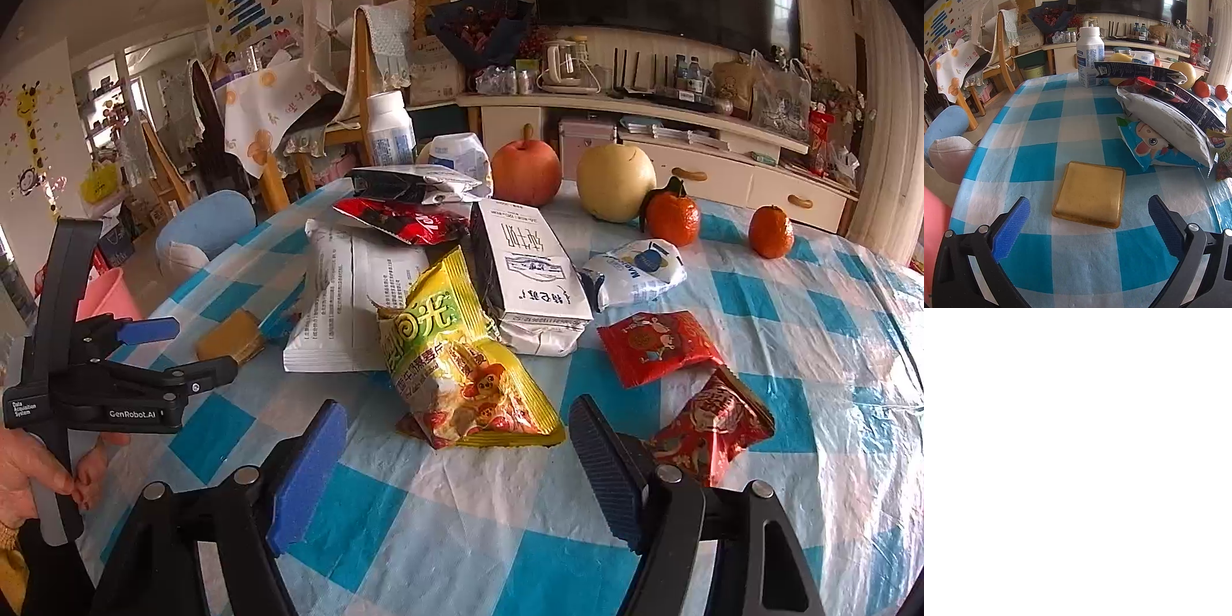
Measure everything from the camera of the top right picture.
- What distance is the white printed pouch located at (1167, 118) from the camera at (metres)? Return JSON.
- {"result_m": 0.124}
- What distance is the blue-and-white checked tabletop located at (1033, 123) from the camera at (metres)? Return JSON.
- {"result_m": 0.221}
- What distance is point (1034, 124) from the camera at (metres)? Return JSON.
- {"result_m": 0.220}
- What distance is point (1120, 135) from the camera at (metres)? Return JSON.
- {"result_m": 0.186}
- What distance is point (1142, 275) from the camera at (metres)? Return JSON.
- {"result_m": 0.079}
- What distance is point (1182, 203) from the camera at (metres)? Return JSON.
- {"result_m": 0.115}
